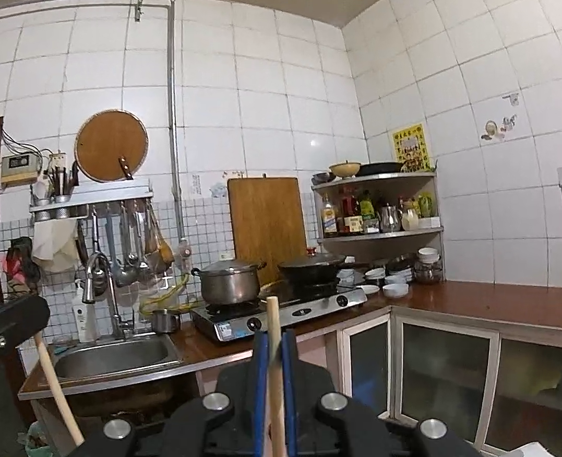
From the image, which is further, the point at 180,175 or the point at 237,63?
the point at 237,63

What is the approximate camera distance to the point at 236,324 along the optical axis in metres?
1.100

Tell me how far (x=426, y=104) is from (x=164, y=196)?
1.592m

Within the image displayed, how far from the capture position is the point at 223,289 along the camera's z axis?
122.2 cm

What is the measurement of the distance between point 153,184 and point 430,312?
1.384m

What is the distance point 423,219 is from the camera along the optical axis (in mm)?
1722

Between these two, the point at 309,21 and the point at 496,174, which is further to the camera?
the point at 309,21

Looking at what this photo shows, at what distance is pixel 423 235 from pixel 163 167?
151.9 cm

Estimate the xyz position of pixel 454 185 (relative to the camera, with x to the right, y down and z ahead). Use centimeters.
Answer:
(98.6, -26.0, 163.8)

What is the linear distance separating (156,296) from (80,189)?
62.1 cm

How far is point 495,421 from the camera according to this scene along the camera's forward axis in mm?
900

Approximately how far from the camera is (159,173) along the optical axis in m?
1.491

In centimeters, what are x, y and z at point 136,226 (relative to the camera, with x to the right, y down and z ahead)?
(-66.5, -1.8, 138.0)

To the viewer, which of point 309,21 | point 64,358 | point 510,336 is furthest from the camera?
point 309,21

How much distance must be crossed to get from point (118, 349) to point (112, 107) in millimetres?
1148

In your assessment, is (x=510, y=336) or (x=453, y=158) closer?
(x=510, y=336)

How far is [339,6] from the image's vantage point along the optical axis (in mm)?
1928

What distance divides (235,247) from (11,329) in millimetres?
1547

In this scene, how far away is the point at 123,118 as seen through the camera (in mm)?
1390

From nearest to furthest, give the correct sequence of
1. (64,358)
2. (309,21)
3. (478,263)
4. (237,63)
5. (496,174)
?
(64,358) < (496,174) < (478,263) < (237,63) < (309,21)

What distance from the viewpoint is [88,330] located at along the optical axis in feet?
3.937

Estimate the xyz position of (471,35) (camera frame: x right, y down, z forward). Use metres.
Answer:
(1.079, -1.119, 1.348)

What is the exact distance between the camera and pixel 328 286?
56.67 inches
